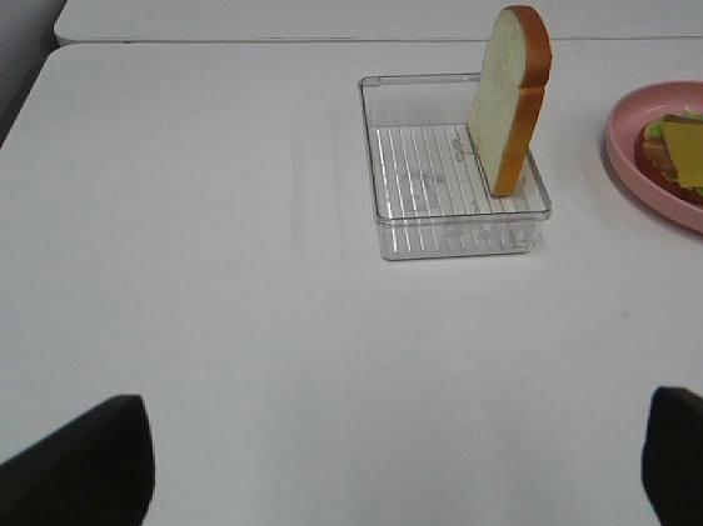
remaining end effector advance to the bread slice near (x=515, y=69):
39 cm.
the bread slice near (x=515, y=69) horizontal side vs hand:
Right.
